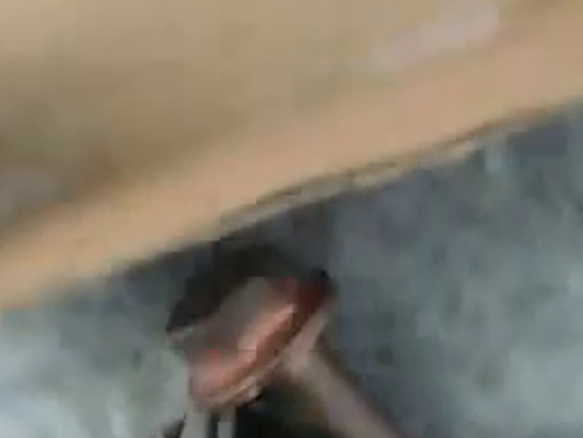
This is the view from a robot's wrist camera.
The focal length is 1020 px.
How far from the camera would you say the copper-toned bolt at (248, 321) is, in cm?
Approximately 11.2 cm
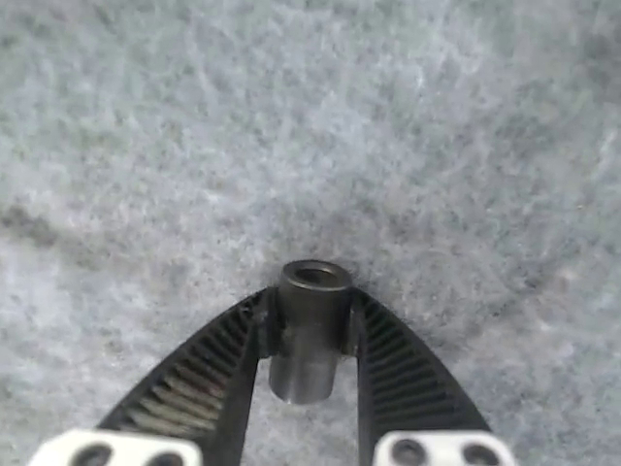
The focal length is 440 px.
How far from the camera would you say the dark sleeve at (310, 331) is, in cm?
Approximately 11.0 cm
